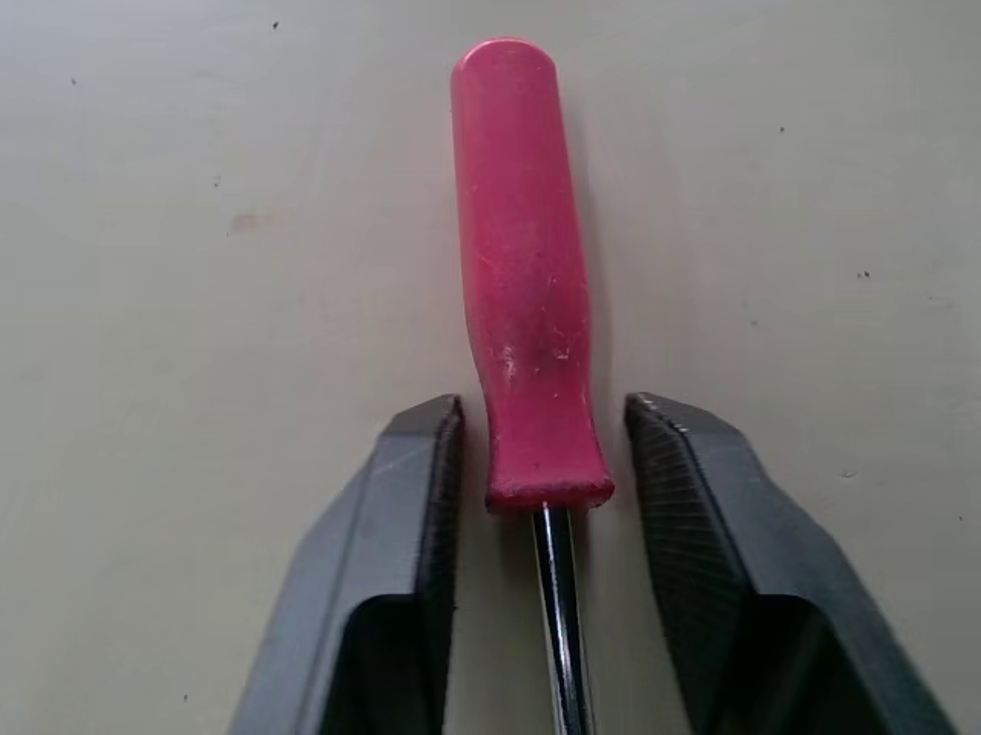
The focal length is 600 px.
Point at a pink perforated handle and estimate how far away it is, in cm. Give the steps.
Location: (526, 294)
Opposite edges: (463, 281), (584, 268)
Span in pixels = √((584 − 463)² + (281 − 268)²) = 122 px
Actual span ≈ 2.0 cm
Depth = focal length × actual span ÷ span in pixels = 600 × 2.0 ÷ 122 = 9.8 cm
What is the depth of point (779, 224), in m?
0.11
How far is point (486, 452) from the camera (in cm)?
10.0
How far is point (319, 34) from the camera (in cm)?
13.0
